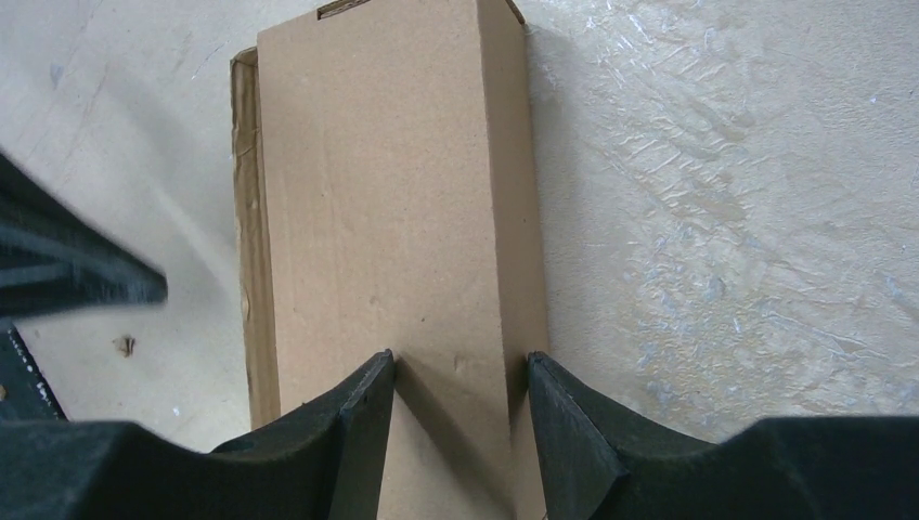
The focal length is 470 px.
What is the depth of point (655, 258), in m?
0.166
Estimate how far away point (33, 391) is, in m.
0.343
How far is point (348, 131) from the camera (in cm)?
15.5
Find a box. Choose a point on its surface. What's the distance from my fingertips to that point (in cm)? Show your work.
Where the fingertips would meet: at (462, 350), depth ~ 14.8 cm
Box: at (387, 210), depth ~ 14.9 cm
Ahead = object depth - fingertip depth = 14.9 - 14.8 = 0.1 cm
Right of the fingertips ~ -2.4 cm
Down from the fingertips ~ -4.4 cm
Distance = sqrt(ahead**2 + right**2 + down**2) = sqrt(0.1**2 + (-2.4)**2 + (-4.4)**2) = 5.0 cm
